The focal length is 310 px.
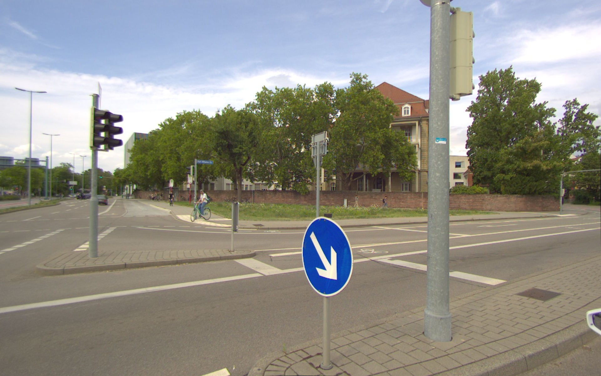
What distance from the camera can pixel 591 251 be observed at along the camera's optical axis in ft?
25.5

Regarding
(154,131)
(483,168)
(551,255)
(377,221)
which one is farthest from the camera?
(154,131)

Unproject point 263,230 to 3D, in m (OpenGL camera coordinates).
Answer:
(-1.79, -1.74, -13.86)

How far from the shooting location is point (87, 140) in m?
6.47

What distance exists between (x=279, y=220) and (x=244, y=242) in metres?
7.78

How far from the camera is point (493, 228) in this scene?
51.0 feet

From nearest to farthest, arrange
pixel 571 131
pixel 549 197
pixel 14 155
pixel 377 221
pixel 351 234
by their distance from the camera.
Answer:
pixel 351 234, pixel 377 221, pixel 571 131, pixel 549 197, pixel 14 155

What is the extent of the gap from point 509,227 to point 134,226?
18.6m

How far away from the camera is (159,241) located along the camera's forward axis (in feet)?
32.4

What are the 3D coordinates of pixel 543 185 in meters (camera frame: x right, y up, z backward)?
(40.29, 0.83, -51.56)

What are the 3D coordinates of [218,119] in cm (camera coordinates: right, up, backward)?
(-883, 713, -3231)

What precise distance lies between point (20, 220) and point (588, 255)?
73.6ft

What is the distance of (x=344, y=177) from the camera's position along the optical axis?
4847 cm

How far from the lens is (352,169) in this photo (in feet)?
161

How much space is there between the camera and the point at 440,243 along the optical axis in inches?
397

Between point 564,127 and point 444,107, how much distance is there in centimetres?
5631

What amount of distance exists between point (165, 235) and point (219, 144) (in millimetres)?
21251

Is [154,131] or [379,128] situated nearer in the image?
[379,128]

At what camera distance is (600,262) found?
6337 millimetres

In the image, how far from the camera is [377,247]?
9.14 metres

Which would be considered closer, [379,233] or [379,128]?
[379,233]

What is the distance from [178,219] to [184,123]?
48.1 metres

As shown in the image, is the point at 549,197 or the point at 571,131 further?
the point at 549,197
